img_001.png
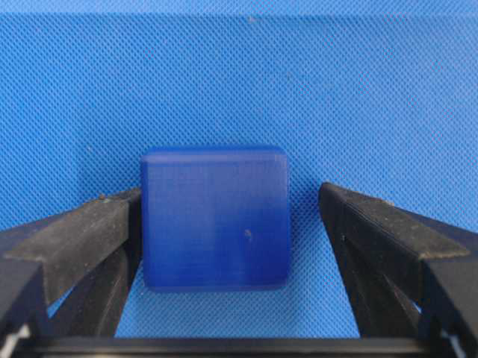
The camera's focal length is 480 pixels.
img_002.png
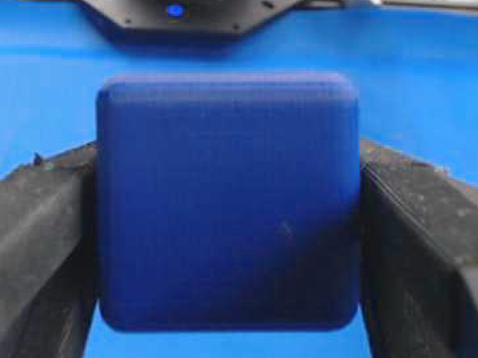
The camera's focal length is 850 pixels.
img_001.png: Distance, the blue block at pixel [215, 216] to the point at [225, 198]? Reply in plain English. The estimated distance from the point at [225, 198] to the blue block at pixel [215, 216] is 0.6 cm.
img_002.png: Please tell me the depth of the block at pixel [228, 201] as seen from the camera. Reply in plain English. Looking through the camera, the block at pixel [228, 201] is about 13.6 cm away.
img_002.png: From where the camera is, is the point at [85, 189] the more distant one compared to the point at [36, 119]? No
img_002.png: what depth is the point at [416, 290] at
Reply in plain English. The distance between the lens and the point at [416, 290] is 11.5 cm.
